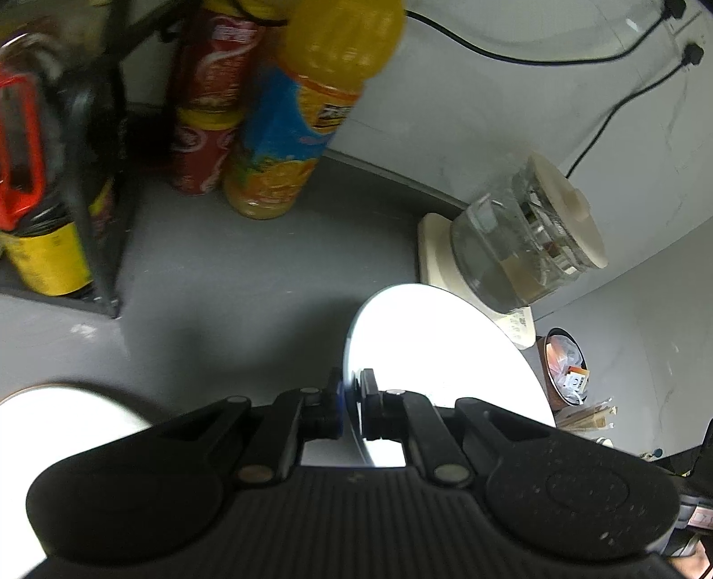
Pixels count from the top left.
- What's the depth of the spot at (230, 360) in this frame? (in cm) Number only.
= 25.8
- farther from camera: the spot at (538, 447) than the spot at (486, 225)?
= no
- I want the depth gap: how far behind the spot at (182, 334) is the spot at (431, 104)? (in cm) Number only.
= 7.4
